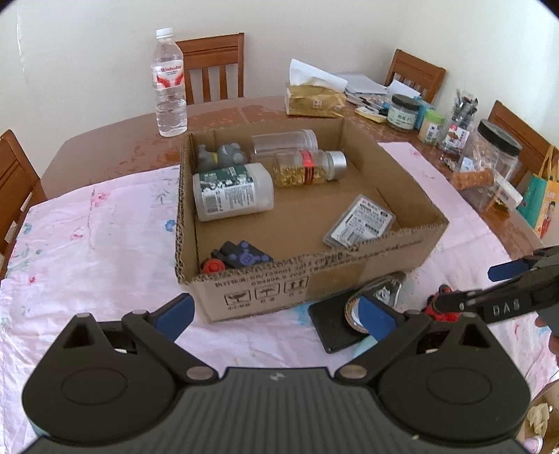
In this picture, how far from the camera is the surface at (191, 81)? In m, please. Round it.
1.01 m.
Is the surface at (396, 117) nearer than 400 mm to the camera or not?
Nope.
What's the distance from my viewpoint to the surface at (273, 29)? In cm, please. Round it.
97 cm.
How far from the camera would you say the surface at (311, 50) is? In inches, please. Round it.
44 in.
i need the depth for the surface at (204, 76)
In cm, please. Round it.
101 cm.
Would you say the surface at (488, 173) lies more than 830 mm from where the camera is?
Nope.
